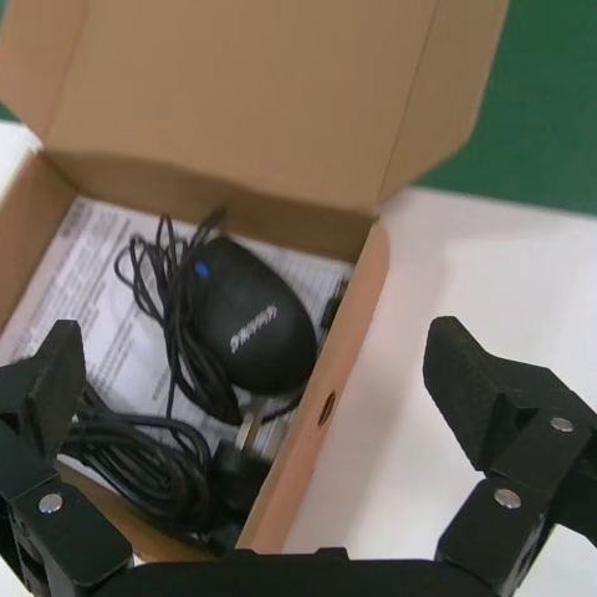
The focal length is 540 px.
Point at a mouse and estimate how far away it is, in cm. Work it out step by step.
Position in the image: (253, 323)
Edge pixels: (209, 348), (289, 287)
Apparent size = sqrt((289 - 209)^2 + (348 - 287)^2) = 101 px
True size ≈ 5.3 cm
Distance from the camera = focal length * true size / apparent size = 540 * 5.3 / 101 = 28.3 cm
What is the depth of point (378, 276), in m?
0.28
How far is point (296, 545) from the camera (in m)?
0.28
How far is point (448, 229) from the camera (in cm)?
29.8
